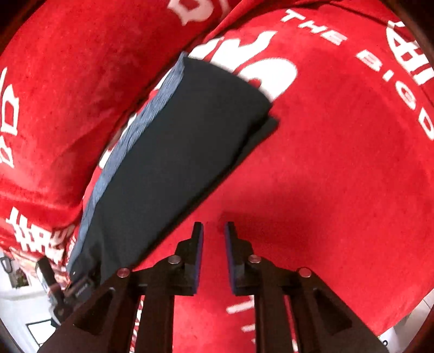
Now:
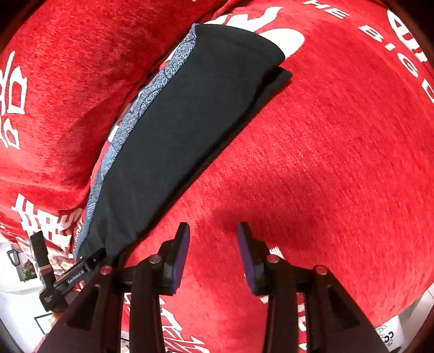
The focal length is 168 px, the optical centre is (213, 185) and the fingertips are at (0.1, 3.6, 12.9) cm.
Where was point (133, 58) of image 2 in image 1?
[122, 86]
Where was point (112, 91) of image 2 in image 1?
[102, 119]
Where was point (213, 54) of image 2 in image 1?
[198, 93]
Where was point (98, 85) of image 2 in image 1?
[87, 113]
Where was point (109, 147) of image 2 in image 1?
[100, 175]
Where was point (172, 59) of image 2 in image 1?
[160, 89]
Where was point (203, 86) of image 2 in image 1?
[188, 125]
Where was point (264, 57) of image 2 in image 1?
[248, 105]
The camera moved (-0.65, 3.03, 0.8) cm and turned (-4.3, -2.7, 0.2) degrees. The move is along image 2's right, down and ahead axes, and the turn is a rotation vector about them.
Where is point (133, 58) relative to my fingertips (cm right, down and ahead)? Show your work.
Match in image 1: (122, 86)
Lens distortion: too large to triangulate
Depth ≈ 17.6 cm
Right of the camera ≈ -11.9 cm
Down from the camera ≈ -19.0 cm
From the fingertips = (right, down, depth) - fingertips = (-11.9, -19.0, 17.6) - (0.1, 3.6, 12.9) = (-12.0, -22.6, 4.7) cm
Between the fingers? no
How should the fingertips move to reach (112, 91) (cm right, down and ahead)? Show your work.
Match in image 1: (102, 119)
Lens distortion: too large to triangulate
Depth ≈ 20.5 cm
Right of the camera ≈ -16.4 cm
Down from the camera ≈ -15.3 cm
From the fingertips = (right, down, depth) - fingertips = (-16.4, -15.3, 20.5) - (0.1, 3.6, 12.9) = (-16.5, -18.9, 7.6) cm
Between the fingers? no
